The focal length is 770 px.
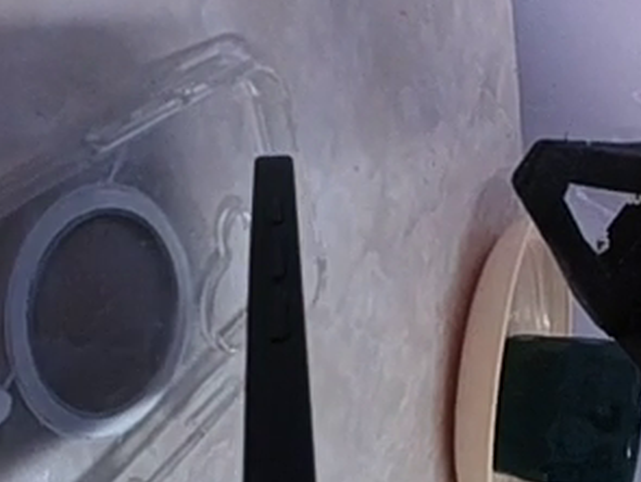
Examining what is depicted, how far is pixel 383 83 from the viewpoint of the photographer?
0.289 m

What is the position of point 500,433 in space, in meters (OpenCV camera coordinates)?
(0.099, 0.104, 0.403)

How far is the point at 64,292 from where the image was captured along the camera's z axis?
0.499 ft

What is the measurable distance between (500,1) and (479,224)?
14.1 centimetres

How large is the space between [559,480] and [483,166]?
176 millimetres

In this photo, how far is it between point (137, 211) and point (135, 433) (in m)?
0.052

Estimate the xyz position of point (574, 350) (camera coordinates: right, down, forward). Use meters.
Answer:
(0.139, 0.058, 0.401)

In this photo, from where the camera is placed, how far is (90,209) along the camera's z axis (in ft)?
0.519

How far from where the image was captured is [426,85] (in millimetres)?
329

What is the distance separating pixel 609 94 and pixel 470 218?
204mm

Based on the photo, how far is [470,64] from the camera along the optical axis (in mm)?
384

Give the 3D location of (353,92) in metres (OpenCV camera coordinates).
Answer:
(0.012, -0.052, 0.266)

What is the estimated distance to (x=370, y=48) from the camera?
0.277 meters

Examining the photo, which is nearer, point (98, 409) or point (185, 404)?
point (98, 409)

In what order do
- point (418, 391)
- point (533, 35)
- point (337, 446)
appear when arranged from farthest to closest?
point (533, 35)
point (418, 391)
point (337, 446)

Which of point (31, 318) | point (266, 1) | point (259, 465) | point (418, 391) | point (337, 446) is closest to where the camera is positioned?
point (259, 465)

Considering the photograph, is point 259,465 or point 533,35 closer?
point 259,465

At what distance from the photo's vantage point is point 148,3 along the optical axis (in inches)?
6.76

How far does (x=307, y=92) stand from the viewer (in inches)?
9.38

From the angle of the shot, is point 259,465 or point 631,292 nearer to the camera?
point 259,465

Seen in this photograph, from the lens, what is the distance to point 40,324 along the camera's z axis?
0.480 feet

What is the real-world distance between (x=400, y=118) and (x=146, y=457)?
0.179 meters

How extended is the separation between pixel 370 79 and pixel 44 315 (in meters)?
0.168
